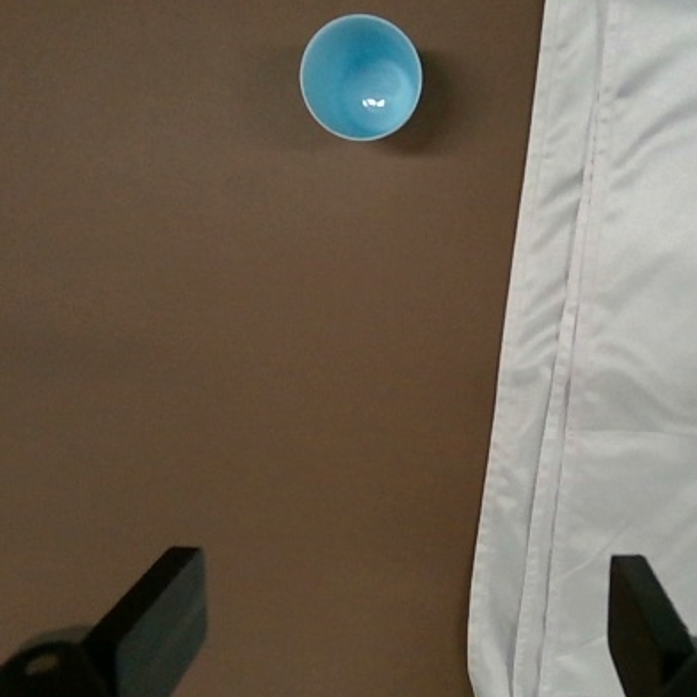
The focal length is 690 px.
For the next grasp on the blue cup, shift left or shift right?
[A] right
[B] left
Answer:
B
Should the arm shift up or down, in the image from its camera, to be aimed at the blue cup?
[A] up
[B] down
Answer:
A
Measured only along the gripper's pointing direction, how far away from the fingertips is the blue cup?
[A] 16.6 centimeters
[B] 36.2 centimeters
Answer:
B
